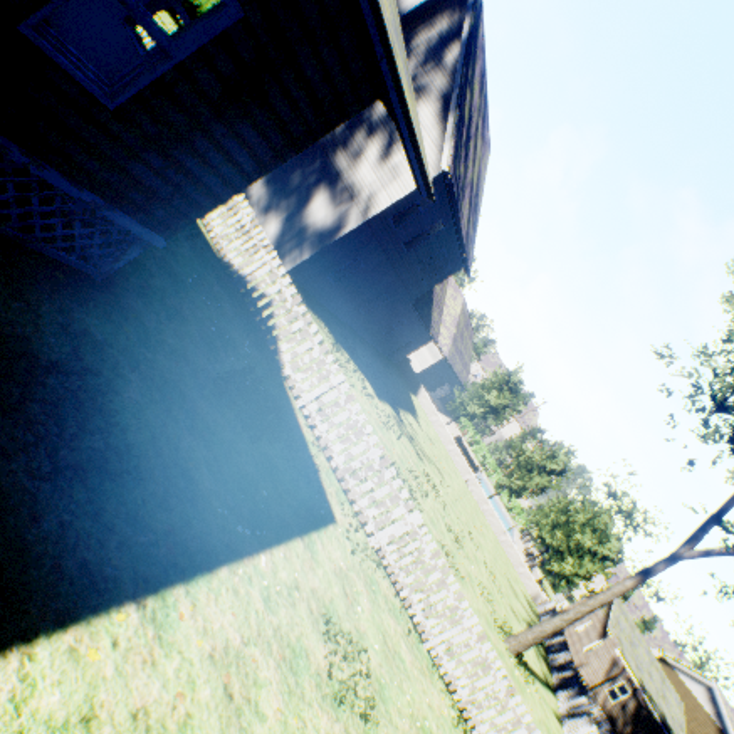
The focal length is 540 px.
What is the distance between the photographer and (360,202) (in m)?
20.2

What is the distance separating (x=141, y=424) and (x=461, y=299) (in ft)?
152

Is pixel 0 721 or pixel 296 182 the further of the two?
pixel 296 182

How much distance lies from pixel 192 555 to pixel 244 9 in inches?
218

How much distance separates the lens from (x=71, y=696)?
3890 mm

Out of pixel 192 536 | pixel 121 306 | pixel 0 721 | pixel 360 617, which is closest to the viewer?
pixel 0 721

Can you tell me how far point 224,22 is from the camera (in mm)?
5384

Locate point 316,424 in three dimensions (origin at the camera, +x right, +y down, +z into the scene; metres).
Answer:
(-1.13, 1.36, 12.43)

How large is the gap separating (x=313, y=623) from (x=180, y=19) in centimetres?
877

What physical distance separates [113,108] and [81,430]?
3.20m

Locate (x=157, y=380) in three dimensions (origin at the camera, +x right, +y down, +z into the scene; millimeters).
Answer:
(-2849, 215, 7593)

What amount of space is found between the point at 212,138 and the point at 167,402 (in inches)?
133

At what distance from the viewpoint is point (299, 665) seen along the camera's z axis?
21.7ft

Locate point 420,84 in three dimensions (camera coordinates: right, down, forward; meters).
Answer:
(2.04, -10.24, 20.31)

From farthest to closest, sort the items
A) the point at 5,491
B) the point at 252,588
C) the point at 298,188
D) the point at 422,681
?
1. the point at 298,188
2. the point at 422,681
3. the point at 252,588
4. the point at 5,491

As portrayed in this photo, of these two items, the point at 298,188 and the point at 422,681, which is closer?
the point at 422,681

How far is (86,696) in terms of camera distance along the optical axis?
13.1ft

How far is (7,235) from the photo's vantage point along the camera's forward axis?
254 inches

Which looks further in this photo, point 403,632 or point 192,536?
point 403,632

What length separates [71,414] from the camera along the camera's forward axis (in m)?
5.68

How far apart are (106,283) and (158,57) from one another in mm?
3474

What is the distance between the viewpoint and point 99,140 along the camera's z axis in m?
5.87

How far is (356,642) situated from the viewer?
829cm
